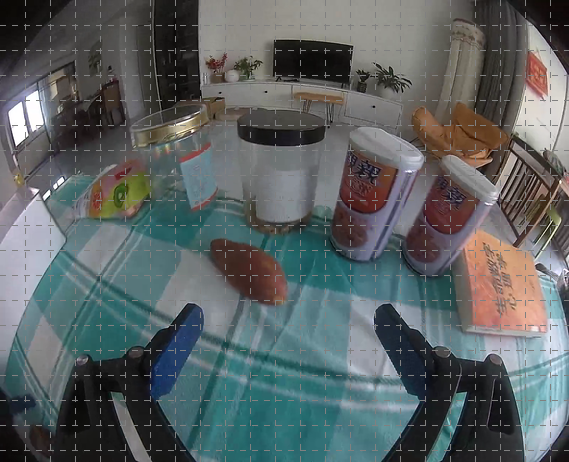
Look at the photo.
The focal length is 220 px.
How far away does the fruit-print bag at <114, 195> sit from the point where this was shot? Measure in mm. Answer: around 222 mm
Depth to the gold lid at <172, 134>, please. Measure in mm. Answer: around 167 mm
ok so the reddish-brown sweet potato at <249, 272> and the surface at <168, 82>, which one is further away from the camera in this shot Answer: the surface at <168, 82>
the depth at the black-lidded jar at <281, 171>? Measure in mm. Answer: around 176 mm
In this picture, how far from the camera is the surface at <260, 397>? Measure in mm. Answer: around 131 mm
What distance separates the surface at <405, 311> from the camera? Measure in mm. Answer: around 180 mm
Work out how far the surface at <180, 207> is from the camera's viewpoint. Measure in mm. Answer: around 226 mm
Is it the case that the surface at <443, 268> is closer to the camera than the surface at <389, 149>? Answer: no
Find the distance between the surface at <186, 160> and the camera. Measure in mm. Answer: around 193 mm
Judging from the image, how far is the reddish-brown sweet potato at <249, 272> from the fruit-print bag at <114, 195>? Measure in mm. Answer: around 231 mm
